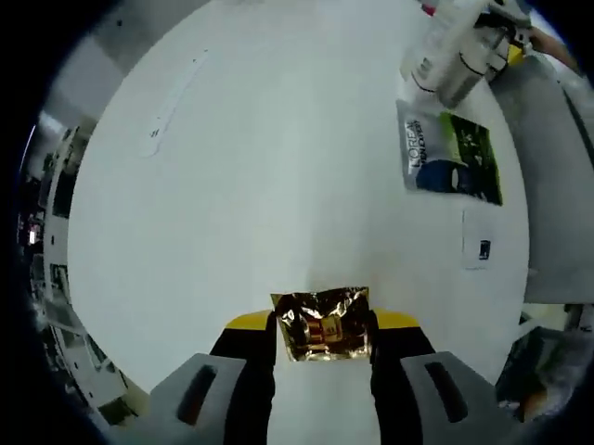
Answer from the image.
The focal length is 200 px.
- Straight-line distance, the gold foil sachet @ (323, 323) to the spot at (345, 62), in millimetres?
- about 312 millimetres
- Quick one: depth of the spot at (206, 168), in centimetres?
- about 19.1 centimetres
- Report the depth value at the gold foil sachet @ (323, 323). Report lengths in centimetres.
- about 11.9 centimetres
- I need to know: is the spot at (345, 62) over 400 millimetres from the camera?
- no
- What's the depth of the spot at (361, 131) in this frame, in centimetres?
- about 18.6 centimetres
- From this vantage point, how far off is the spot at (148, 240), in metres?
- about 0.186 metres
